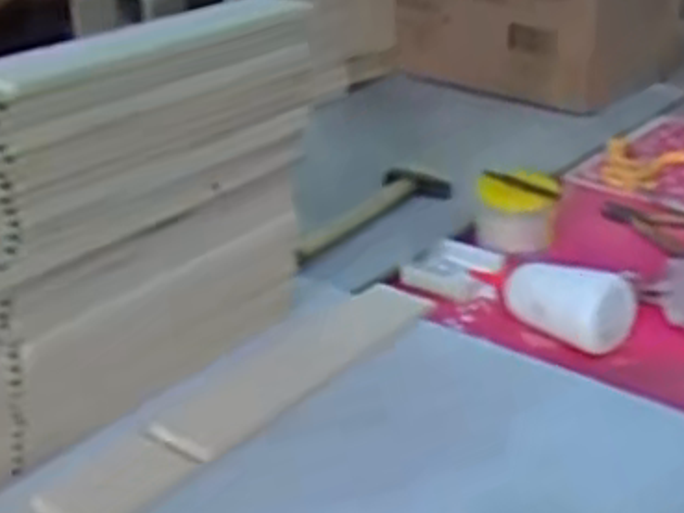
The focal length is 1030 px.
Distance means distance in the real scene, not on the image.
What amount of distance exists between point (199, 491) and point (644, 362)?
0.395 metres

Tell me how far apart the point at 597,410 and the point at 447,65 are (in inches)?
30.99

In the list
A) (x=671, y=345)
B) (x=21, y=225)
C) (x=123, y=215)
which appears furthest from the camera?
(x=671, y=345)

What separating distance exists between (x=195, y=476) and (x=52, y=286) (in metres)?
0.151

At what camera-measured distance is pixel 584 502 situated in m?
0.647

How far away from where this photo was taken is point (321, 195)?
4.077 ft

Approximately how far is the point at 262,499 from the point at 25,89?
28.3 centimetres

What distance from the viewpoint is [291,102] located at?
784 mm

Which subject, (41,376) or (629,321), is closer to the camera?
(41,376)

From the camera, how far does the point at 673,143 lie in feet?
4.171

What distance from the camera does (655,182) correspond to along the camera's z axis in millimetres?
1146

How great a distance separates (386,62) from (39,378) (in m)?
0.923

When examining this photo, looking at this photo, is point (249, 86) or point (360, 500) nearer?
point (360, 500)

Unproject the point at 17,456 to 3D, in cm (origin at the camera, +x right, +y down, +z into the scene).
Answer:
(-20.9, 12.9, 66.0)

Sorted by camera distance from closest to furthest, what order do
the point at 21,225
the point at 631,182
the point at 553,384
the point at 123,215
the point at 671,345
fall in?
1. the point at 21,225
2. the point at 123,215
3. the point at 553,384
4. the point at 671,345
5. the point at 631,182

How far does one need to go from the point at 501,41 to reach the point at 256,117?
2.471 feet

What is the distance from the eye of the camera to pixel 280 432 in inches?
27.78

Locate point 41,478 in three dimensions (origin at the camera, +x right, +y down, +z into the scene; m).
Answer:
(-0.191, 0.142, 0.654)

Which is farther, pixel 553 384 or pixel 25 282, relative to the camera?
pixel 553 384

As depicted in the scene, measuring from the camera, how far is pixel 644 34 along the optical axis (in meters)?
1.441

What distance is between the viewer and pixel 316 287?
87.6cm

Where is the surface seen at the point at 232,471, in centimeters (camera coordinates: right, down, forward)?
(-7.0, 13.7, 66.2)

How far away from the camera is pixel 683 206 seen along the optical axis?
3.623ft
